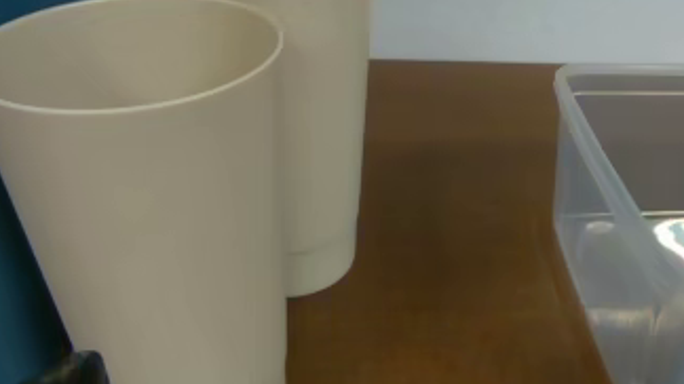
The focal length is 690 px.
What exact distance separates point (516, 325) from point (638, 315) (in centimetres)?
8.6

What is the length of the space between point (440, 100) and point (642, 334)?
1.059ft

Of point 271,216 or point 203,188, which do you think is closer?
point 203,188

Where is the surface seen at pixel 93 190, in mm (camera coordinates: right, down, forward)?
(-65, -1, 194)

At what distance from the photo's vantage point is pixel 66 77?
0.812ft

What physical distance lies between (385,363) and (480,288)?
0.235ft

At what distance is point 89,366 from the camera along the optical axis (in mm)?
98

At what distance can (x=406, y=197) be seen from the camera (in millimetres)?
436

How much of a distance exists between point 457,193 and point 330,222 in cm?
12.3

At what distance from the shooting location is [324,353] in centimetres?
33.2

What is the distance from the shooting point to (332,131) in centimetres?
31.1

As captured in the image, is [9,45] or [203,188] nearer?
[203,188]

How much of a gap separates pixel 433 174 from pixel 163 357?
10.29 inches

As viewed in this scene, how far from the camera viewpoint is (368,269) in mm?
381

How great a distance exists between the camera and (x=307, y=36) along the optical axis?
0.275m

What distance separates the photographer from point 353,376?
0.320 meters

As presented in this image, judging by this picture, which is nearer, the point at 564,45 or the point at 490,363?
the point at 490,363

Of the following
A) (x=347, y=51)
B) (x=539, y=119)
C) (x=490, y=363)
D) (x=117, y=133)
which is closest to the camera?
(x=117, y=133)

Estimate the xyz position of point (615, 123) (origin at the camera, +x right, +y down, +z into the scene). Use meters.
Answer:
(0.156, -0.039, 0.372)

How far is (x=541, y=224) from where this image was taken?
40.7cm

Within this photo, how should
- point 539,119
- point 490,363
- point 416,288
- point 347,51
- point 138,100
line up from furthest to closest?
point 539,119
point 416,288
point 490,363
point 347,51
point 138,100

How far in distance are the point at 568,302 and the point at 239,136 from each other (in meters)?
0.223

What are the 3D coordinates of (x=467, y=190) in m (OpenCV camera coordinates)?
(0.082, -0.001, 0.441)
